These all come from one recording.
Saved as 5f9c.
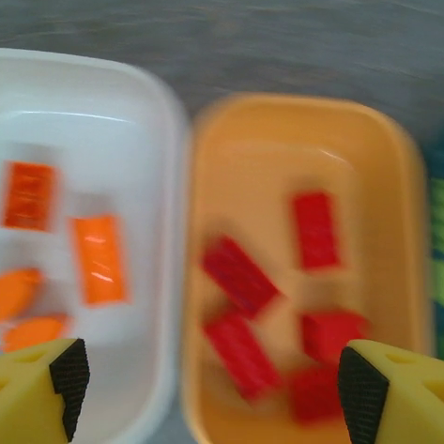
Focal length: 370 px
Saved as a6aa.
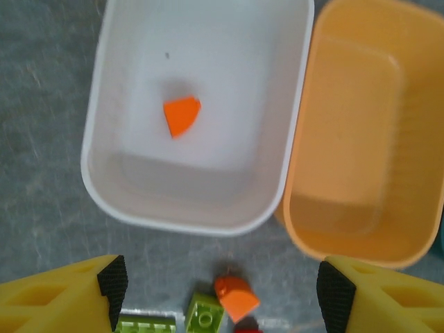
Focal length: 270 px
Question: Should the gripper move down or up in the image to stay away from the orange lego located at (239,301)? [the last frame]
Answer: up

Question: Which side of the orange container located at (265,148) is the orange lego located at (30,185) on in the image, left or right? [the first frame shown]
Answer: left

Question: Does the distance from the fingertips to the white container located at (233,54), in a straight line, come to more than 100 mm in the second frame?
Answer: yes

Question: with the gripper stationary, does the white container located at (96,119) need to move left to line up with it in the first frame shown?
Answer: no

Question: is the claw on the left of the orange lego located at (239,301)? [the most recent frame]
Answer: yes

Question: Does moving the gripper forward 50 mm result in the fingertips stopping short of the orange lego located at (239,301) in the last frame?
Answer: yes

